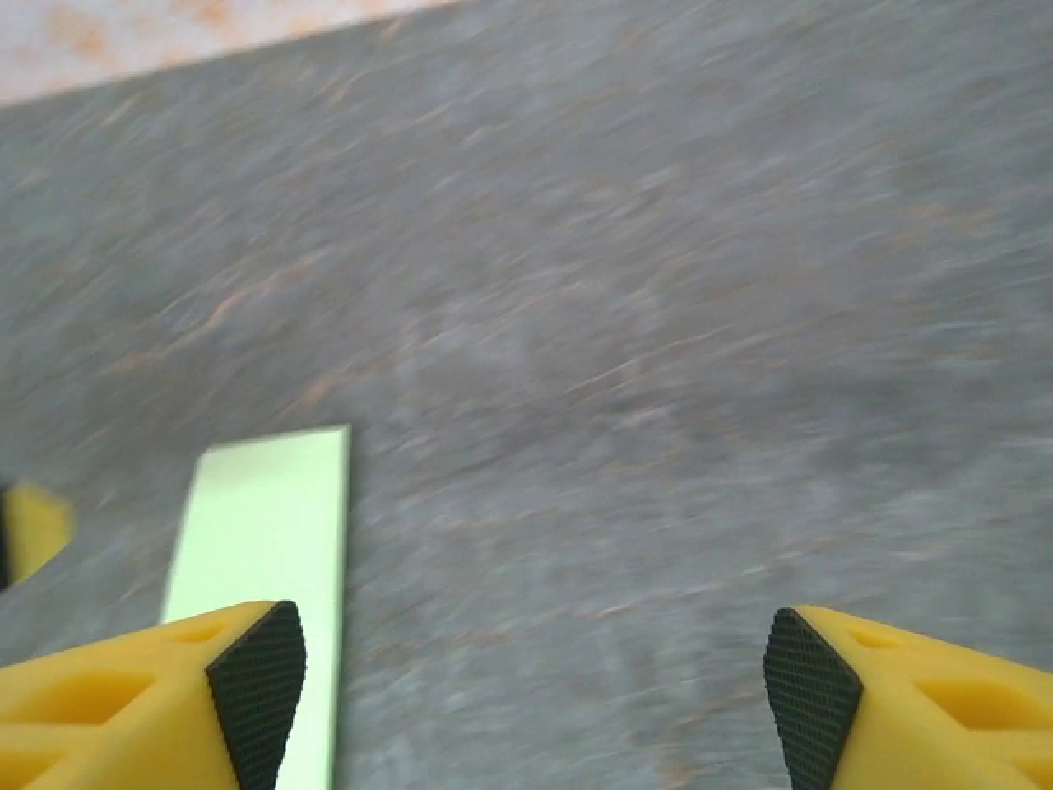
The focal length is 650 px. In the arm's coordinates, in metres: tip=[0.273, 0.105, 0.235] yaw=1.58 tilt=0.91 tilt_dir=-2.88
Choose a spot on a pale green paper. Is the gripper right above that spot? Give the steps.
Pale green paper: pixel (265, 522)
Where the gripper would land: (681, 660)
Error right in the image: about -0.223 m
Error up in the image: about 0.072 m
Image right, in the arm's axes = (cos(yaw), sin(yaw)) = (cos(1.58), sin(1.58)) = (-0.009, 1.000)
Image up, in the arm's axes = (-sin(yaw), cos(yaw)) = (-1.000, -0.009)
Move = error right * image right + error up * image up = -0.223 * (-0.009, 1.000) + 0.072 * (-1.000, -0.009) = (-0.070, -0.224) m
New position = tip + move = (0.273, 0.105) + (-0.070, -0.224) = (0.203, -0.119) m
Distance to move = sqrt((-0.070)^2 + (-0.224)^2) = 0.235 m
Lined up (within 0.02 m)? 0.235 >= 0.02, so no
